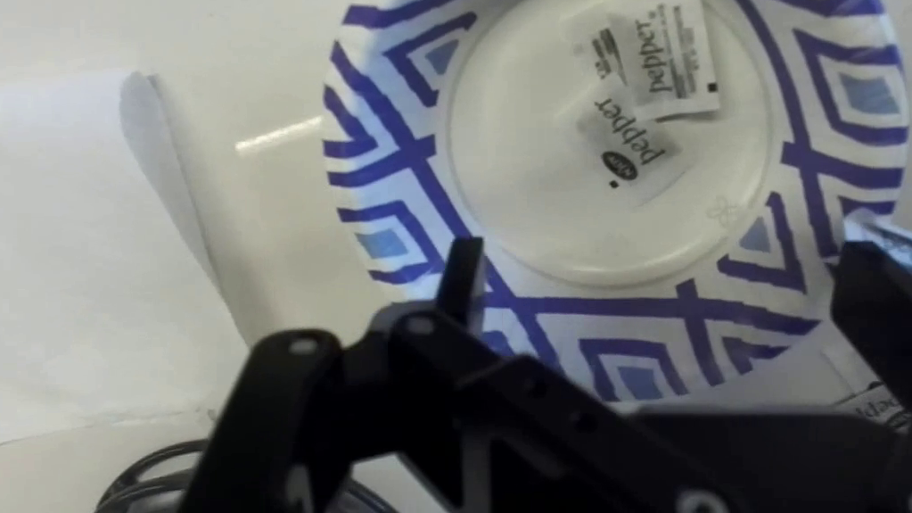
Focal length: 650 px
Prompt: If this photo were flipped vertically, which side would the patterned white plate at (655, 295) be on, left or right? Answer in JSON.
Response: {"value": "right"}

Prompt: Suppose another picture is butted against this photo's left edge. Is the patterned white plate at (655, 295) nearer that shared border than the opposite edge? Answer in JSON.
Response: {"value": "no"}

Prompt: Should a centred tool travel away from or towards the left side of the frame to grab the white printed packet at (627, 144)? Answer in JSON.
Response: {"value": "away from"}

